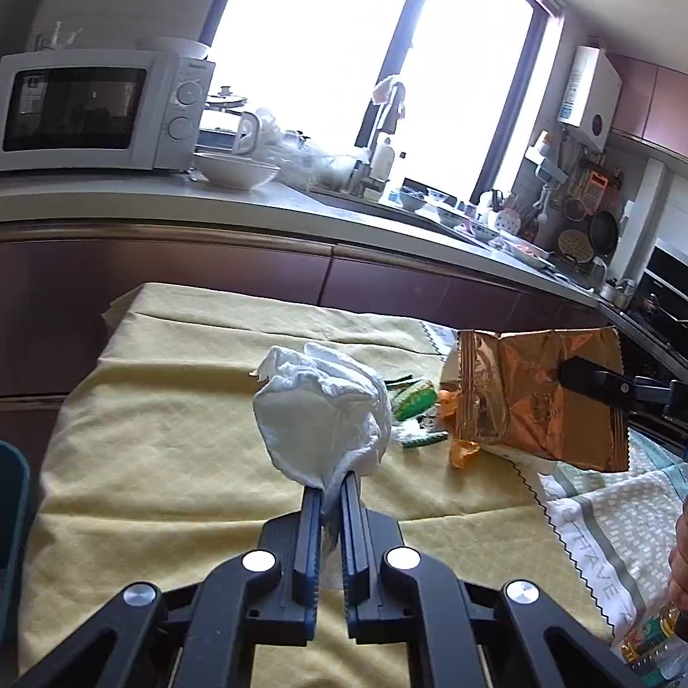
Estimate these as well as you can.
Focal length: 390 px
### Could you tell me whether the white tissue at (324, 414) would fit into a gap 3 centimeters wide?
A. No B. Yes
A. No

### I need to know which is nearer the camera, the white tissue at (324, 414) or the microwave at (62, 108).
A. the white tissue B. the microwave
A. the white tissue

